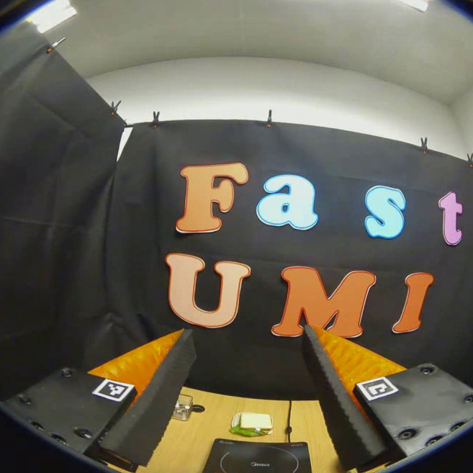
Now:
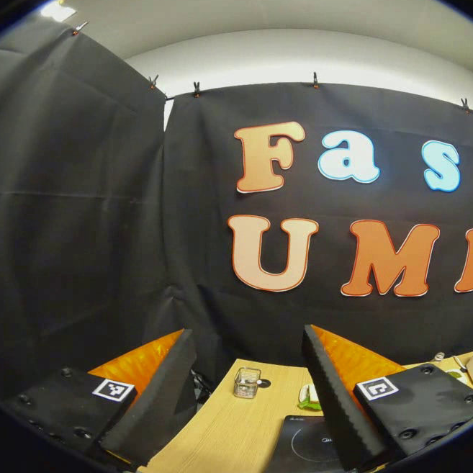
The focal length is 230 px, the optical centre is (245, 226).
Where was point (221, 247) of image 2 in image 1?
[159, 281]
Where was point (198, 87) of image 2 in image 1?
[157, 117]
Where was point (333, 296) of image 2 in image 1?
[264, 335]
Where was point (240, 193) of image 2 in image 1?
[178, 232]
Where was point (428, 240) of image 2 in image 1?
[362, 286]
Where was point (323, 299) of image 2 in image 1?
[254, 337]
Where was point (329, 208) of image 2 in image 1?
[263, 253]
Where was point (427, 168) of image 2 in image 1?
[369, 214]
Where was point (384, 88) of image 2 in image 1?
[340, 130]
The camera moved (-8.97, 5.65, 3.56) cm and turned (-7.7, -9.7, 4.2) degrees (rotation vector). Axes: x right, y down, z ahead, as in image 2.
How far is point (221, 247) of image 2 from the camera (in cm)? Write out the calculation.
In image 1: (159, 281)
Lens distortion: too large to triangulate
Depth by eye ≈ 87.3 cm
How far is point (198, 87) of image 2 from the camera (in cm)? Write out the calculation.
In image 1: (157, 117)
Lens distortion: too large to triangulate
Depth by eye ≈ 90.5 cm
